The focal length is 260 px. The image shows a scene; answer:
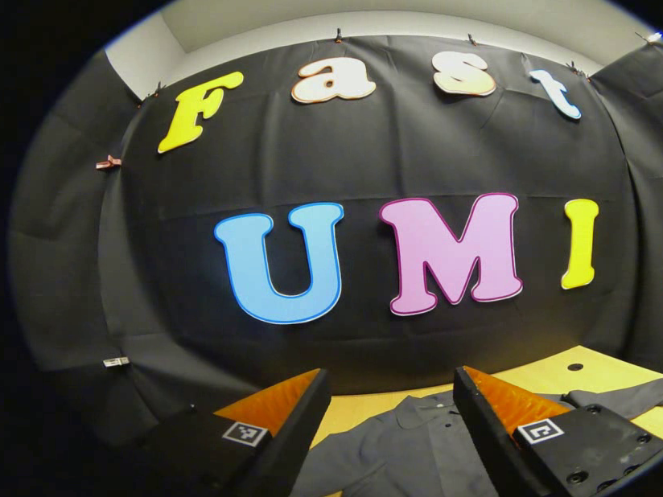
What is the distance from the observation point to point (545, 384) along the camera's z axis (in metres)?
0.430

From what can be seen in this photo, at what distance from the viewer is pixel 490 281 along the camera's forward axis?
546 mm

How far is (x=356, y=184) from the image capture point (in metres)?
0.597

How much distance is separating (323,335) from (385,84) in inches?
31.82

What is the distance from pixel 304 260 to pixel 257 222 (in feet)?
0.540

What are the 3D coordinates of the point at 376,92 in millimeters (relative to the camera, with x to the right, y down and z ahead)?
(95, -493, 590)

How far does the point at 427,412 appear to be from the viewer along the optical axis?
496mm

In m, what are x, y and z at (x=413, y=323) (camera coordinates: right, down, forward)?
(0.202, 0.217, 0.600)

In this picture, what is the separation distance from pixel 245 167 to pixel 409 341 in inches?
26.85

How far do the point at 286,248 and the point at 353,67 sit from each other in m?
0.638

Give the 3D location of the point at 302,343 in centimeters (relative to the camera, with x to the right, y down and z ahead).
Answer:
(-9.0, 28.9, 65.5)

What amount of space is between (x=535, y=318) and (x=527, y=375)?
0.214 meters

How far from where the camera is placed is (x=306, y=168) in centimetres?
61.6

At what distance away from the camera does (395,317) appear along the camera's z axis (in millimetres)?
605

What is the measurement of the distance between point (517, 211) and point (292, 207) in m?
0.574

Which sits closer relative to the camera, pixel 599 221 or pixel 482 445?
pixel 482 445

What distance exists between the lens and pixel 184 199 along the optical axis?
0.670m

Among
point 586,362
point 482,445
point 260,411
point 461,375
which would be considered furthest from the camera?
point 586,362

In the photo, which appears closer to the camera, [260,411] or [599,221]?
[260,411]

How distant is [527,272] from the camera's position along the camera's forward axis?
0.528 metres

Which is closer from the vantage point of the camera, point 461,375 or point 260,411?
point 260,411

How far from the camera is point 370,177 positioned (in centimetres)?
59.1

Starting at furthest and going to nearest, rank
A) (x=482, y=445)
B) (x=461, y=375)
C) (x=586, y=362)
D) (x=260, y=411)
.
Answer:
(x=586, y=362)
(x=461, y=375)
(x=260, y=411)
(x=482, y=445)
